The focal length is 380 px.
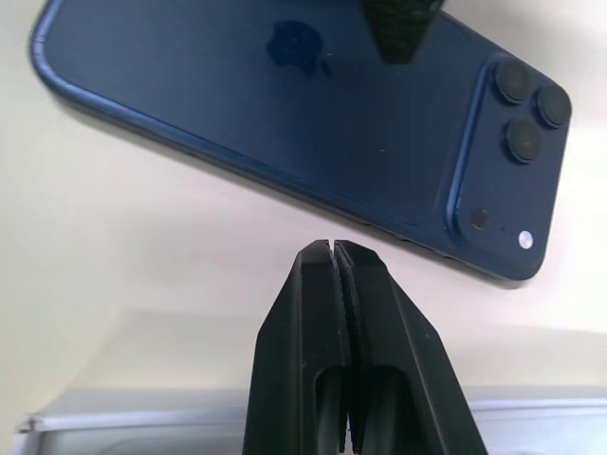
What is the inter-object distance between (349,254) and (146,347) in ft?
0.204

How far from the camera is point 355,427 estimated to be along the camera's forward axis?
64 millimetres

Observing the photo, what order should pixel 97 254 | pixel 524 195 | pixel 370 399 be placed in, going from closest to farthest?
pixel 370 399 → pixel 97 254 → pixel 524 195

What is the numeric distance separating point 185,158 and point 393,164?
6.8 centimetres

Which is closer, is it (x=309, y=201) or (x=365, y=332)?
(x=365, y=332)

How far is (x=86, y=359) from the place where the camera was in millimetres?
96

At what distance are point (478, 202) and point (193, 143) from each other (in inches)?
4.01

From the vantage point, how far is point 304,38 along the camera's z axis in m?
0.120

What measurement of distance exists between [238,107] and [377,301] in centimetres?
7.3

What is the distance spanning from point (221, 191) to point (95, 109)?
41mm

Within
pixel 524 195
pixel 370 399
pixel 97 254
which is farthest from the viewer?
pixel 524 195

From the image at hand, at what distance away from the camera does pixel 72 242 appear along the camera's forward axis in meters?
0.101

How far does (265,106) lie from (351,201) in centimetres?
4.0

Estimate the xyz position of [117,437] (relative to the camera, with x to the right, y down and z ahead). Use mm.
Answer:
(-44, 51, 90)

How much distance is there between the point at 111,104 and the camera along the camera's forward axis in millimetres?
100

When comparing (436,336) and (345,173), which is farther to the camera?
(345,173)

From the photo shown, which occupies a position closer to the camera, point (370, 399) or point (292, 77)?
point (370, 399)

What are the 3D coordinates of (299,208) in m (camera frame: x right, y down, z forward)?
(0.000, -0.006, 0.121)

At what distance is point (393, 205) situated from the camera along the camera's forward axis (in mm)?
125

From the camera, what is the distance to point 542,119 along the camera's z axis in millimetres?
154

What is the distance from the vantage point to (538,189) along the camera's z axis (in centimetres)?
14.9

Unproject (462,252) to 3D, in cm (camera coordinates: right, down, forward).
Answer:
(5.9, 0.9, 13.3)

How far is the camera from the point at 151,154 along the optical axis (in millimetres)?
109
